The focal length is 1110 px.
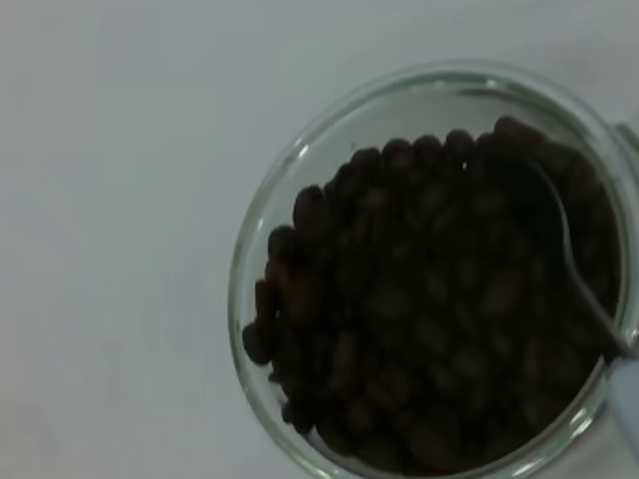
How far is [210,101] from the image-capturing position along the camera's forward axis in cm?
35.9

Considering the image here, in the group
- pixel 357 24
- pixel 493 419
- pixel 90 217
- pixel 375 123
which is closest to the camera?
pixel 493 419

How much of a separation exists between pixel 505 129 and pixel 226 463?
0.140 m

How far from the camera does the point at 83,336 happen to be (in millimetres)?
357

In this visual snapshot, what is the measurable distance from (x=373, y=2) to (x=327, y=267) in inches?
5.27

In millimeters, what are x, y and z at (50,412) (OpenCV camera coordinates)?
(-85, 55, 356)

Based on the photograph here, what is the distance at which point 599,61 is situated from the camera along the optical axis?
29.5 centimetres

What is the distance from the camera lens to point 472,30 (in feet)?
1.041

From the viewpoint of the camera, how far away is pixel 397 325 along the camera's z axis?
217 mm

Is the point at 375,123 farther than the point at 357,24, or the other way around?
the point at 357,24

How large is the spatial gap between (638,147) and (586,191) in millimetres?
74

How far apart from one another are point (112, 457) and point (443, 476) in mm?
163

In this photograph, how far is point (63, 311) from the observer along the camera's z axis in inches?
14.38

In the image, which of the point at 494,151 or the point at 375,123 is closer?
the point at 494,151

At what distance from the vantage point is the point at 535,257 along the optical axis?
21.1cm

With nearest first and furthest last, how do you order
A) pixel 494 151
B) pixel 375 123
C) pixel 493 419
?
pixel 493 419 → pixel 494 151 → pixel 375 123

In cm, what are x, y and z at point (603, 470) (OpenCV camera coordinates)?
(6.7, 5.5, 26.3)

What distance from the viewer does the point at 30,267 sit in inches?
14.88

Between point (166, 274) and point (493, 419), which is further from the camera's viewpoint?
point (166, 274)

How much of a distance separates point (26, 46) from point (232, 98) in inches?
3.97

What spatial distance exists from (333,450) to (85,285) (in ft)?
0.565

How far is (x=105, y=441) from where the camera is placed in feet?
1.120

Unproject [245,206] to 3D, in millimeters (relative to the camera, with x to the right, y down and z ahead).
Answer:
(-23, -10, 339)
